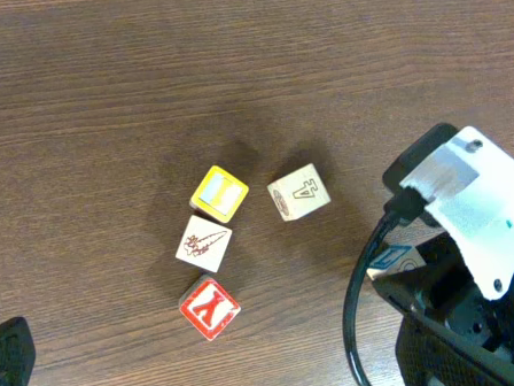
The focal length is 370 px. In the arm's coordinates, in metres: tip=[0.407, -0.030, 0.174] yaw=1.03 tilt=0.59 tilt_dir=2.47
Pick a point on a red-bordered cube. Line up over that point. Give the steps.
Red-bordered cube: pixel (210, 308)
Spot straight below the gripper: (195, 282)
Gap right in the image ≈ 0.011 m
Gap up in the image ≈ -0.016 m
Image right, in the arm's axes = (cos(yaw), sin(yaw)) = (cos(1.03), sin(1.03)) = (0.515, 0.857)
Image up, in the arm's axes = (-sin(yaw), cos(yaw)) = (-0.857, 0.515)
Move = gap right × image right + gap up × image up = 0.011 × (0.515, 0.857) + (-0.016) × (-0.857, 0.515) = (0.019, 0.001) m
Target = tip + move = (0.407, -0.030) + (0.019, 0.001) = (0.426, -0.029) m
Distance to move = √(0.019² + 0.001²) = 0.019 m
Lined up already (within 0.02 m)? 0.019 < 0.02, so yes
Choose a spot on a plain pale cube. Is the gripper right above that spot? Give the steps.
Plain pale cube: pixel (300, 195)
Spot straight below the gripper: (195, 282)
Gap right in the image ≈ 0.071 m
Gap up in the image ≈ 0.060 m
Image right, in the arm's axes = (cos(yaw), sin(yaw)) = (cos(1.03), sin(1.03)) = (0.515, 0.857)
Image up, in the arm's axes = (-sin(yaw), cos(yaw)) = (-0.857, 0.515)
Move = gap right × image right + gap up × image up = 0.071 × (0.515, 0.857) + 0.060 × (-0.857, 0.515) = (-0.015, 0.092) m
Target = tip + move = (0.407, -0.030) + (-0.015, 0.092) = (0.392, 0.062) m
Distance to move = √((-0.015)² + 0.092²) = 0.093 m
Lined up (within 0.02 m)? 0.093 ≥ 0.02, so no
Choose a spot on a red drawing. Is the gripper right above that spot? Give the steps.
Red drawing: pixel (195, 249)
Spot straight below the gripper: (195, 282)
Gap right in the image ≈ 0.000 m
Gap up in the image ≈ 0.022 m
Image right, in the arm's axes = (cos(yaw), sin(yaw)) = (cos(1.03), sin(1.03)) = (0.515, 0.857)
Image up, in the arm's axes = (-sin(yaw), cos(yaw)) = (-0.857, 0.515)
Move = gap right × image right + gap up × image up = 0.000 × (0.515, 0.857) + 0.022 × (-0.857, 0.515) = (-0.019, 0.011) m
Target = tip + move = (0.407, -0.030) + (-0.019, 0.011) = (0.388, -0.019) m
Distance to move = √((-0.019)² + 0.011²) = 0.022 m
Lined up (within 0.02 m)? 0.022 ≥ 0.02, so no
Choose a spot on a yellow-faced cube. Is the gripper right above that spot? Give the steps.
Yellow-faced cube: pixel (220, 193)
Spot straight below the gripper: (195, 282)
Gap right in the image ≈ 0.016 m
Gap up in the image ≈ 0.061 m
Image right, in the arm's axes = (cos(yaw), sin(yaw)) = (cos(1.03), sin(1.03)) = (0.515, 0.857)
Image up, in the arm's axes = (-sin(yaw), cos(yaw)) = (-0.857, 0.515)
Move = gap right × image right + gap up × image up = 0.016 × (0.515, 0.857) + 0.061 × (-0.857, 0.515) = (-0.044, 0.045) m
Target = tip + move = (0.407, -0.030) + (-0.044, 0.045) = (0.363, 0.015) m
Distance to move = √((-0.044)² + 0.045²) = 0.063 m
Lined up (within 0.02 m)? 0.063 ≥ 0.02, so no
